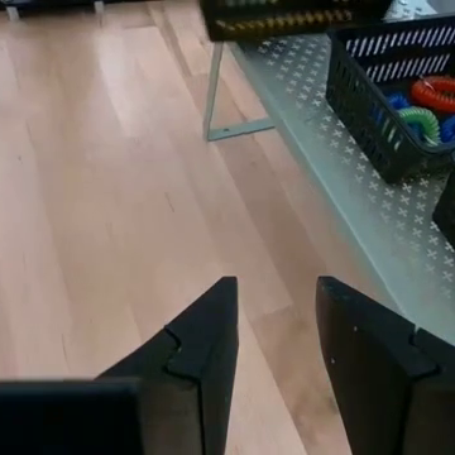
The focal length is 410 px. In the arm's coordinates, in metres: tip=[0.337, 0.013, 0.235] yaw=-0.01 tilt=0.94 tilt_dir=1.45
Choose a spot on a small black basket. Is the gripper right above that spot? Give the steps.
Small black basket: pixel (240, 19)
Where the gripper would land: (209, 422)
Offset right in the picture ~ -0.002 m
Offset up in the picture ~ 0.243 m
Picture right, in the arm's axes = (cos(yaw), sin(yaw)) = (cos(-0.01), sin(-0.01)) = (1.000, -0.010)
Picture up, in the arm's axes = (-sin(yaw), cos(yaw)) = (0.010, 1.000)
Move = offset right * picture right + offset up * picture up = -0.002 * (1.000, -0.010) + 0.243 * (0.010, 1.000) = (0.000, 0.243) m
Target = tip + move = (0.337, 0.013) + (0.000, 0.243) = (0.337, 0.256) m
Length of the move = sqrt(0.000**2 + 0.243**2) = 0.243 m
Lined up (within 0.02 m)? 0.243 >= 0.02, so no
